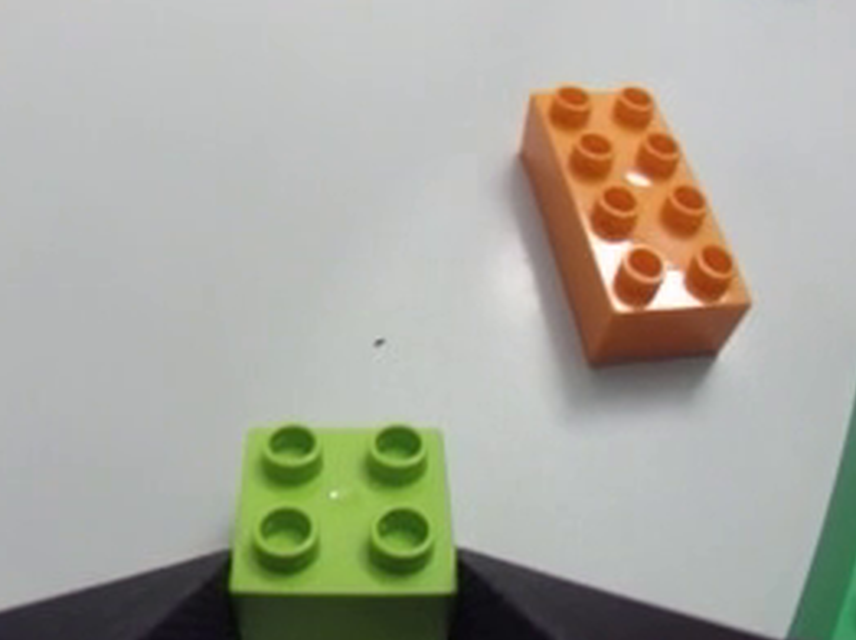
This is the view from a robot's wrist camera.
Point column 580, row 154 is two centimetres above the table.
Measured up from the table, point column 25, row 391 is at zero centimetres.
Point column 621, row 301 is two centimetres above the table.
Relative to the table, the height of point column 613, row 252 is two centimetres.
